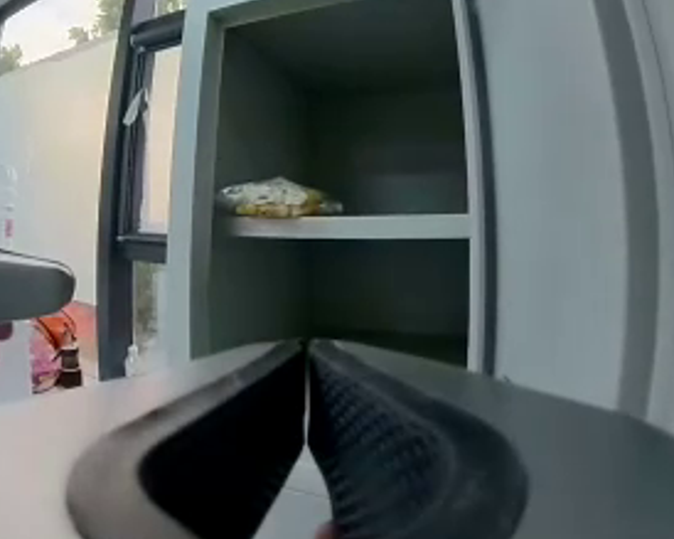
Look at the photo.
How far from the camera would you say the packet seen at (279, 198) is?
(A) 82 cm
(B) 53 cm
(C) 22 cm
(D) 34 cm
=> D
Could you estimate how far the point at (23, 136) is from the camera?
(A) 436 cm
(B) 260 cm
(C) 154 cm
(D) 734 cm
=> C
Please tell me whether the point at (266, 38) or the point at (626, 180) is farther from the camera.
(A) the point at (266, 38)
(B) the point at (626, 180)
=> A
Please determine whether the point at (67, 345) is closer to the camera than the point at (55, 271).
(A) Yes
(B) No
=> B
If I'm looking through this camera, how far away is the point at (284, 195)?
(A) 34 cm
(B) 21 cm
=> A
